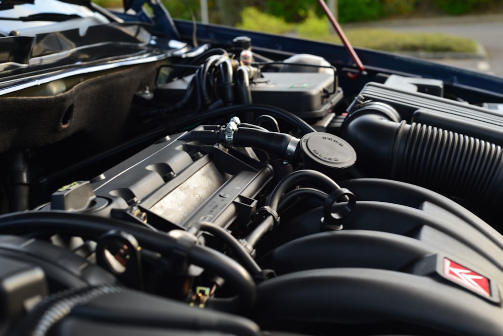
What is the distance between the camera and the plastic reservoir cap seen at (x=327, y=152)?
(A) 100 cm
(B) 195 cm
(C) 381 cm
A
Work out how long the plastic reservoir cap seen at (x=327, y=152) is.
(A) 18 cm
(B) 12 cm
(C) 28 cm
(D) 7 cm
D
i need the depth for the coolant hose seen at (x=283, y=189)
(A) 205 cm
(B) 300 cm
(C) 139 cm
(D) 95 cm
D
Measure how far the plastic reservoir cap seen at (x=327, y=152) and the coolant hose seen at (x=283, y=189) are from each other.
(A) 9 cm
(B) 14 cm
A
